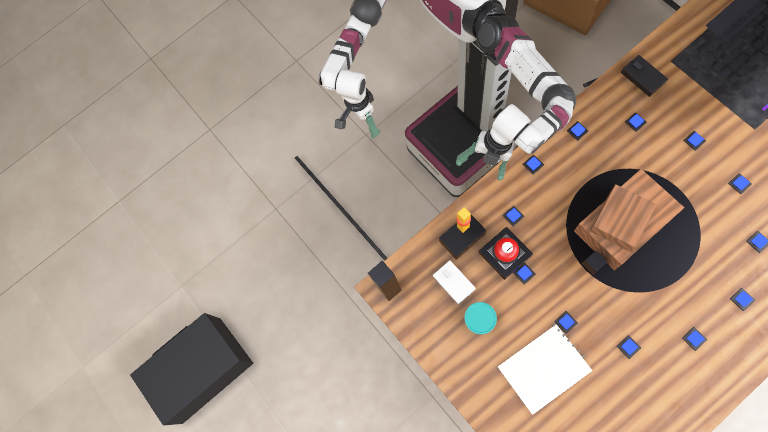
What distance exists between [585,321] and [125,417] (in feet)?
7.02

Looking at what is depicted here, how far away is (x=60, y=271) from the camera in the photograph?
3056mm

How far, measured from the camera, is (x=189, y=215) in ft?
10.07

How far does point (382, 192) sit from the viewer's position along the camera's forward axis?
299.1 cm

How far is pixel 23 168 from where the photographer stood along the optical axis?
3258mm

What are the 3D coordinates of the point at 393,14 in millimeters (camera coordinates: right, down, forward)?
(52, -1109, 3288)

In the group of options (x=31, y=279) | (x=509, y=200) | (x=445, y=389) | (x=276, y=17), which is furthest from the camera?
(x=276, y=17)

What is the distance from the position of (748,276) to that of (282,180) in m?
2.08

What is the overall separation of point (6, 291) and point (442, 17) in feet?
8.66

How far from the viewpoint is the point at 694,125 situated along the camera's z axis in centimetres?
212.1

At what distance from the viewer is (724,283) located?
195.4 centimetres

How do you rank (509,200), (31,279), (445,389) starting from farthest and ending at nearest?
1. (31,279)
2. (509,200)
3. (445,389)

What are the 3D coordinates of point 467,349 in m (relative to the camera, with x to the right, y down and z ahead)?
(0.277, 0.443, 1.981)

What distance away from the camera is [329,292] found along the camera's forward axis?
2.87m

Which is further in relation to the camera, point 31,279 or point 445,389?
point 31,279

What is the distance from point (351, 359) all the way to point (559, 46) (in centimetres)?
191.5

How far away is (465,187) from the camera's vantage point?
281.3 cm

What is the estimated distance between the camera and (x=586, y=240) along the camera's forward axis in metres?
1.97

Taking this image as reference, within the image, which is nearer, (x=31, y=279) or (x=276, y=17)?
(x=31, y=279)

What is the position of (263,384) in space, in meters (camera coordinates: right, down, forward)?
(-0.560, 0.783, 2.777)

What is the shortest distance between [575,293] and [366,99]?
3.183 ft

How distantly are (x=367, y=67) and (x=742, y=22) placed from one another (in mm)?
1734
